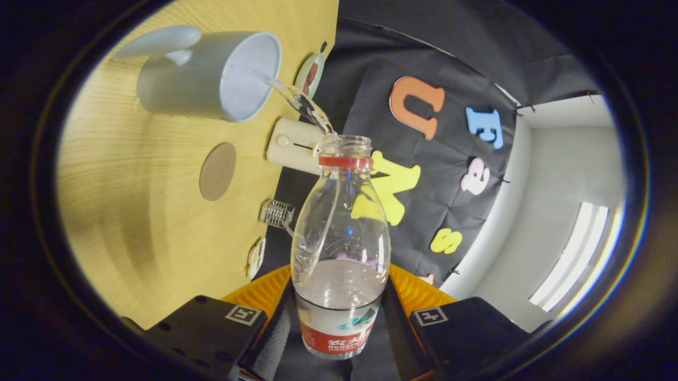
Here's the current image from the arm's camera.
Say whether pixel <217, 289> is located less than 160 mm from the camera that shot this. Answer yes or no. No
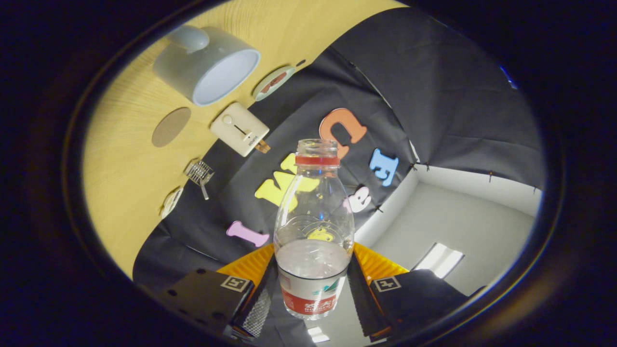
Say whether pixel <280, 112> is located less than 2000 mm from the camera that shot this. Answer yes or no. Yes
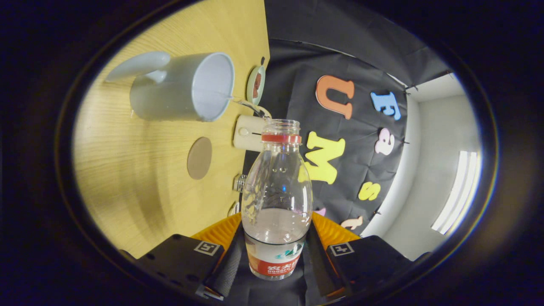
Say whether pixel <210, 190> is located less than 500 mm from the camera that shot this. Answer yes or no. Yes
